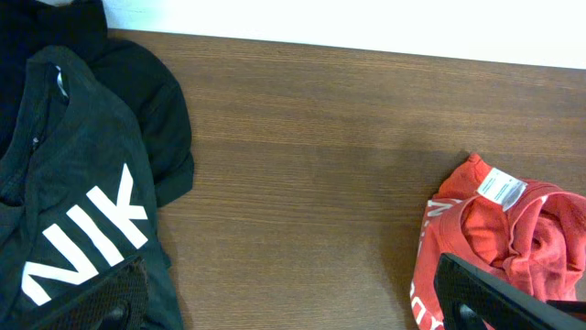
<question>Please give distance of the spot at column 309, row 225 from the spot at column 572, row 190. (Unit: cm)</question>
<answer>About 39.9 cm.</answer>
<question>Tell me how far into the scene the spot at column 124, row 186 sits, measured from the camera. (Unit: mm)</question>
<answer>About 340 mm.</answer>
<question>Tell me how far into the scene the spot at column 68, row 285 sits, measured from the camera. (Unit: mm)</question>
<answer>About 314 mm.</answer>
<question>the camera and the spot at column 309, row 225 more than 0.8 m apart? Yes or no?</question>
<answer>No.</answer>
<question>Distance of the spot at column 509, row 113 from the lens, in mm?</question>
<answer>About 449 mm.</answer>
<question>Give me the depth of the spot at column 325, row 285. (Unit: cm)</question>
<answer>About 36.8 cm.</answer>
